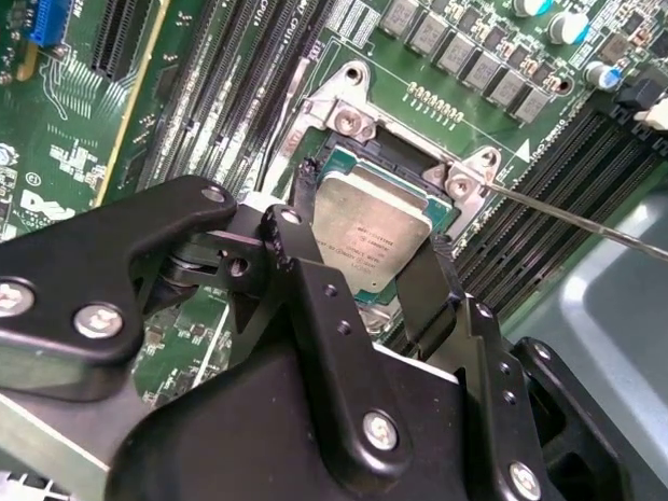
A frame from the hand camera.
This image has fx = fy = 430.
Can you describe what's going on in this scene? A black robotic gripper is holding a silvery processor at a metal-framed socket on a green circuit board. Long dark slots run along both sides of the socket, and a thin metal rod extends to the right. A smooth grey surface is visible at the right edge.
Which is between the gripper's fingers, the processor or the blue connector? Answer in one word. Processor
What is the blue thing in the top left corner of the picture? A blue connector
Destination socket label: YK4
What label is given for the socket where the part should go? YK4
Which would the camera see as farther away: the spot at pixel [270, 253] or the cpu near [370, 231]? cpu near [370, 231]
